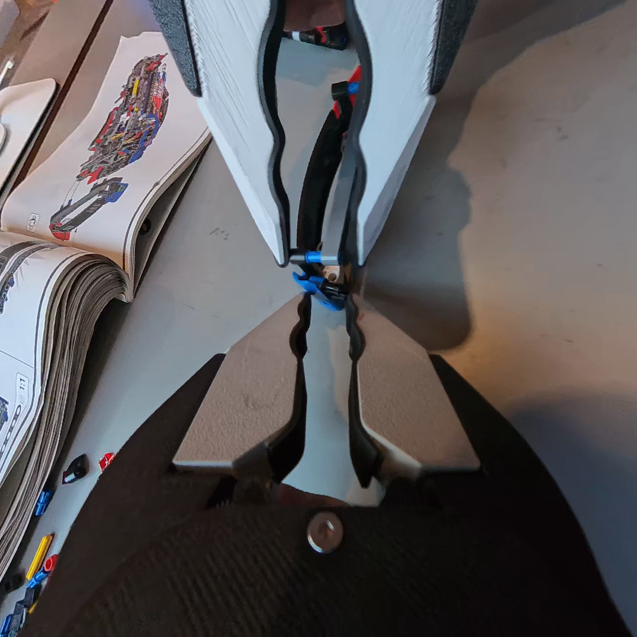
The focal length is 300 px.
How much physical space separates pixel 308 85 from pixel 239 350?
22.3cm

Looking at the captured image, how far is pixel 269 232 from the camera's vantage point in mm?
125

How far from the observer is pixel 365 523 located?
5.0cm

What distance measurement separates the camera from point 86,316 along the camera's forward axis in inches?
7.89

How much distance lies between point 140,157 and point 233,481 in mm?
288

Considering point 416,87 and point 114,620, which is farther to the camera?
point 416,87

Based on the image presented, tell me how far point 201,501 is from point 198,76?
11.6 cm

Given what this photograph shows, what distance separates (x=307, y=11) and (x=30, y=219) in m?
0.289

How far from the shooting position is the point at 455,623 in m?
0.039

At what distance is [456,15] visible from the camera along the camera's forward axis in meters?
0.082

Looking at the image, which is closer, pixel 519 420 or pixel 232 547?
pixel 232 547

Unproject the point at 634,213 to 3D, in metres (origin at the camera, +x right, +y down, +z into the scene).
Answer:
(0.137, -0.045, 0.124)

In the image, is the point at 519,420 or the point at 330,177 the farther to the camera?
the point at 330,177

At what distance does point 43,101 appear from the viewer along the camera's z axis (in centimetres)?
38.2

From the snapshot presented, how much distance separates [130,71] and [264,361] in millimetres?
398

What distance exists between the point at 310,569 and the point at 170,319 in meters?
0.192

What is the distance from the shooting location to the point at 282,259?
5.21 inches

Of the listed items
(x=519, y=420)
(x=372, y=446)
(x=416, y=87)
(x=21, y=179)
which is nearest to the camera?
(x=372, y=446)

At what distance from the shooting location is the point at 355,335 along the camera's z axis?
0.350 feet

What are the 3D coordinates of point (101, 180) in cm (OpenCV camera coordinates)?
(-17.8, -11.2, 25.4)

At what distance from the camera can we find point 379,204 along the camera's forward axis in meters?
0.112

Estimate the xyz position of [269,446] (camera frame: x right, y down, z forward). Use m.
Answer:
(-0.011, 0.029, 0.067)

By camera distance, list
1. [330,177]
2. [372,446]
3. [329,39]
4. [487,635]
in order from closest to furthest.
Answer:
[487,635] → [372,446] → [330,177] → [329,39]
